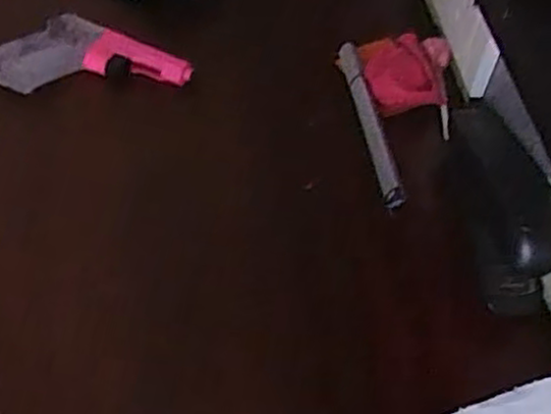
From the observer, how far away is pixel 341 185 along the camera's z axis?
516mm

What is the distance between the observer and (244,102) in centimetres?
56.7

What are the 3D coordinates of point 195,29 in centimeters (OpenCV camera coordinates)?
(-6.6, -14.5, 63.8)

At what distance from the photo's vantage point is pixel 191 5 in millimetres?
642

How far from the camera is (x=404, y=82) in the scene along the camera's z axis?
0.48 metres

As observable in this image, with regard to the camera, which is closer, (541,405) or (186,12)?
(541,405)

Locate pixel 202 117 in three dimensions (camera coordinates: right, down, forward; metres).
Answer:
(-0.053, -0.065, 0.567)

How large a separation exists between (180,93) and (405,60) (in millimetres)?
176

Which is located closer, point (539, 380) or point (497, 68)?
point (539, 380)

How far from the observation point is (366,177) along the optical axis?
511mm

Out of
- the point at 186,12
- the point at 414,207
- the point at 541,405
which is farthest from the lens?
the point at 186,12

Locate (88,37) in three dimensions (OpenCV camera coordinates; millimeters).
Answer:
(-137, -124, 573)

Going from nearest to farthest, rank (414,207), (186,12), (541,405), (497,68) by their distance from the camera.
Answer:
1. (541,405)
2. (497,68)
3. (414,207)
4. (186,12)

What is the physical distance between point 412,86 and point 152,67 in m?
0.20

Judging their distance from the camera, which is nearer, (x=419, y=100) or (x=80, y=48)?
(x=419, y=100)

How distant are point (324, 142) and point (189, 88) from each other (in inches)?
4.56

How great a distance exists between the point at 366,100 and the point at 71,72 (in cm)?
22.4

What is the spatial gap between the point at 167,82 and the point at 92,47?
0.06 meters

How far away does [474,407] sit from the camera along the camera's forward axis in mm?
351

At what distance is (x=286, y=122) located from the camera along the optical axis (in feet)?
1.80

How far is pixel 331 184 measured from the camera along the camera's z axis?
518mm

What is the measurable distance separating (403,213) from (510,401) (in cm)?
19.2

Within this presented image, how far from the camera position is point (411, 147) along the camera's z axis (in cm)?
50.0
